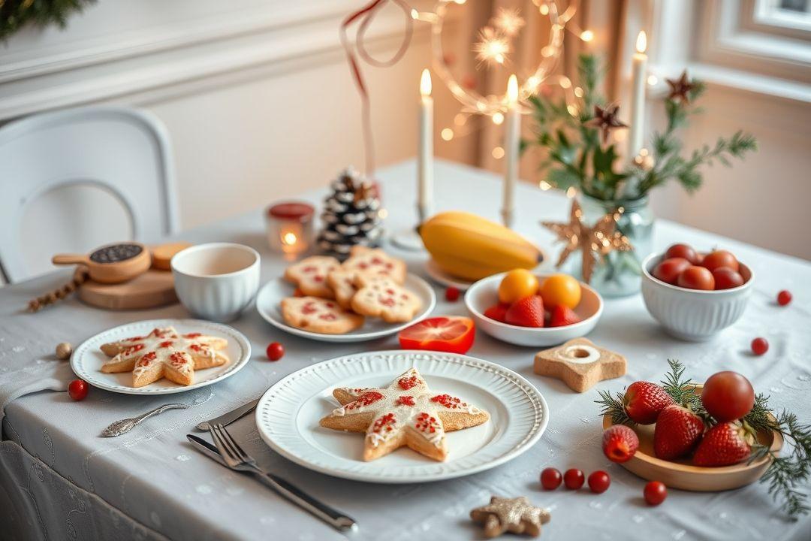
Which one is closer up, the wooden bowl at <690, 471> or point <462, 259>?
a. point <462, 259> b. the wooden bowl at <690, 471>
b. the wooden bowl at <690, 471>
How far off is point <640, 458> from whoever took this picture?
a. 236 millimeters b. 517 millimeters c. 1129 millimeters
c. 1129 millimeters
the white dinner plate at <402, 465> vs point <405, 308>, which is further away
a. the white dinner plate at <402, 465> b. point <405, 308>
b. point <405, 308>
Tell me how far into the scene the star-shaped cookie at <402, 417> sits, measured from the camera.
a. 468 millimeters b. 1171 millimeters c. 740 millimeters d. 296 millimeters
b. 1171 millimeters
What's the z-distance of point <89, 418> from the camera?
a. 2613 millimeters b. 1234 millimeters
b. 1234 millimeters
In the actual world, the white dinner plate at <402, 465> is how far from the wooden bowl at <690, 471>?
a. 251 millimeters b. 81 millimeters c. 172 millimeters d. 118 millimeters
a. 251 millimeters
